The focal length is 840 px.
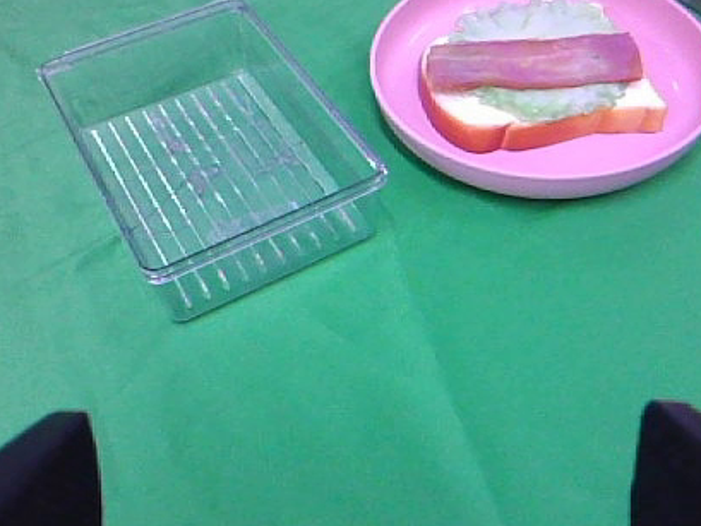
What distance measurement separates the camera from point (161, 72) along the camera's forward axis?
54.0cm

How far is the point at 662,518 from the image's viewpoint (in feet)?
0.366

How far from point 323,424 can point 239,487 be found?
4.7 centimetres

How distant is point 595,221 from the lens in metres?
0.468

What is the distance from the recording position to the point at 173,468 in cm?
38.7

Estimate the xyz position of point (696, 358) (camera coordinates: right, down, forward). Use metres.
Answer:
(0.167, 0.046, 0.410)

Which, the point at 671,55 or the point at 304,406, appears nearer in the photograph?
the point at 304,406

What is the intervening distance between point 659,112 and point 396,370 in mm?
227

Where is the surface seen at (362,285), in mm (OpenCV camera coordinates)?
(6, 12, 447)

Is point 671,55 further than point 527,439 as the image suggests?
Yes

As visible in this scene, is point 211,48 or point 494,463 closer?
point 494,463

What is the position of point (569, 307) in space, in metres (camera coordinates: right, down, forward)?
(0.112, 0.023, 0.433)

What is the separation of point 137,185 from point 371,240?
145 millimetres

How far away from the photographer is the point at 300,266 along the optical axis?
45.2 cm

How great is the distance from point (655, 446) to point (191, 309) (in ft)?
1.136

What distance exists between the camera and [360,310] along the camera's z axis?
437 millimetres

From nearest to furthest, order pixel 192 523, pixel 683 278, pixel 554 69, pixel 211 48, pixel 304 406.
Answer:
pixel 192 523
pixel 304 406
pixel 683 278
pixel 554 69
pixel 211 48

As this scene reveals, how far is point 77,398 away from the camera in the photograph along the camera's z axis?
16.25 inches

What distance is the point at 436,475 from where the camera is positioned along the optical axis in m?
0.379

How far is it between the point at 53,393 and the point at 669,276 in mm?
316

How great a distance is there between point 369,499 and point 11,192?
28.5 centimetres

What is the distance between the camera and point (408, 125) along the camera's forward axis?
0.511 meters

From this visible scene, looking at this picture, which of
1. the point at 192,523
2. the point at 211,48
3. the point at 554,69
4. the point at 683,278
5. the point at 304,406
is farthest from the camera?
the point at 211,48
